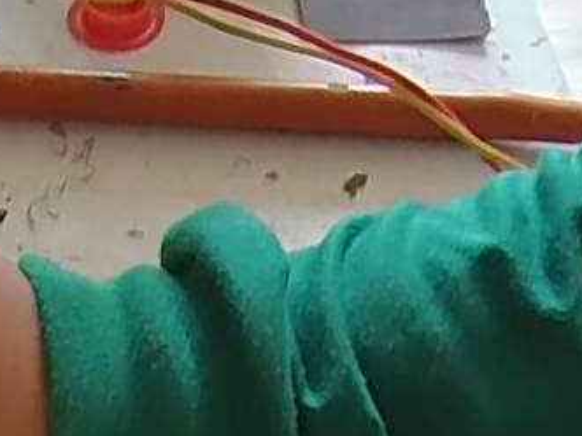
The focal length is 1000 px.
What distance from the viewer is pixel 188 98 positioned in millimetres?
414

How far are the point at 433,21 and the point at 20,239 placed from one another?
0.723 feet

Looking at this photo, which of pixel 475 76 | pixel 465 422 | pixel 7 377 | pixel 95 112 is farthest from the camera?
pixel 475 76

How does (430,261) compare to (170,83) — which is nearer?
(430,261)

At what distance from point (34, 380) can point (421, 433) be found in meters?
0.09

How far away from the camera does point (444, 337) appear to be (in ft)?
0.73

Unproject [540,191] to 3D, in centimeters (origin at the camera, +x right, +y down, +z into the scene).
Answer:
(6.0, -0.6, 24.9)

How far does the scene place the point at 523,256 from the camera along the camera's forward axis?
23.4cm

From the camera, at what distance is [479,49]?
1.524 feet

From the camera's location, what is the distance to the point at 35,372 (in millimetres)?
187

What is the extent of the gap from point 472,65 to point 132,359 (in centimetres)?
29.7

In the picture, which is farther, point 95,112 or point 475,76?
point 475,76

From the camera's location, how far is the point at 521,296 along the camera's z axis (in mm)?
227

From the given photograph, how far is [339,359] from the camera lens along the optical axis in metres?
0.21

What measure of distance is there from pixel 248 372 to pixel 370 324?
3.5 centimetres

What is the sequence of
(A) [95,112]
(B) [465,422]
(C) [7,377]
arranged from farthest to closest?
(A) [95,112]
(B) [465,422]
(C) [7,377]

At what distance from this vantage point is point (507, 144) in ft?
1.40

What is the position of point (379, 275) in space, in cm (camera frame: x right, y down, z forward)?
(2.0, 1.3, 22.8)

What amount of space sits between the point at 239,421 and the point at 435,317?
0.05 meters

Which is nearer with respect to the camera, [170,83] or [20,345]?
[20,345]

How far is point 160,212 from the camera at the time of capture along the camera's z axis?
388 mm

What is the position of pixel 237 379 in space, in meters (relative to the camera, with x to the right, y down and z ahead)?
(-0.011, 0.032, 0.198)

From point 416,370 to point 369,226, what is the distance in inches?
1.59
